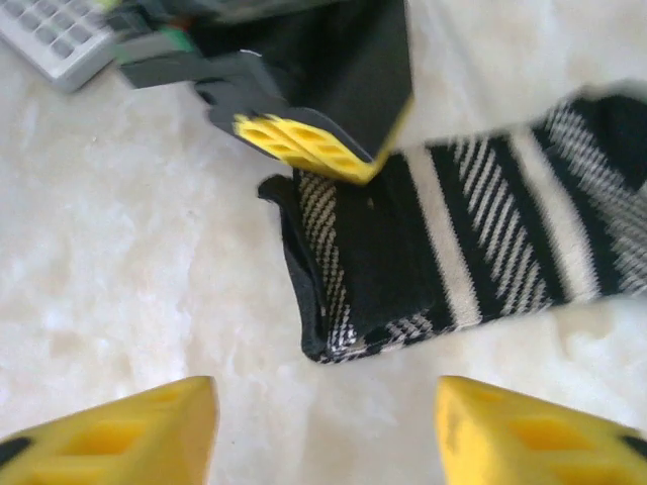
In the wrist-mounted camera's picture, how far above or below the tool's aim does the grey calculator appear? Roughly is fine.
0.08 metres up.
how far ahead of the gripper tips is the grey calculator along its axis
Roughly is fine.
0.16 metres.
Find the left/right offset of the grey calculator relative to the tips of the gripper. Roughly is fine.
0.13 metres to the left.
